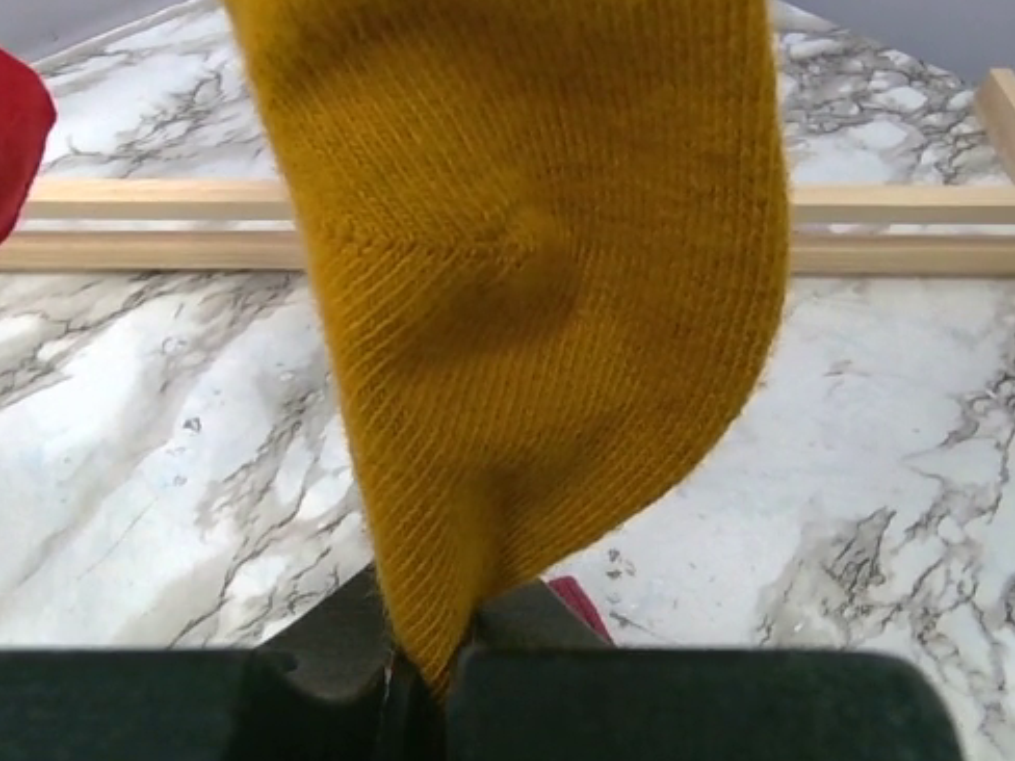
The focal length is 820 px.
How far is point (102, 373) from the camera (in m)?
0.33
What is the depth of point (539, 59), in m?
0.07
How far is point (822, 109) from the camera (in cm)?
45.3
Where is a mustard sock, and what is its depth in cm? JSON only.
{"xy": [516, 94], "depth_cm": 6.9}
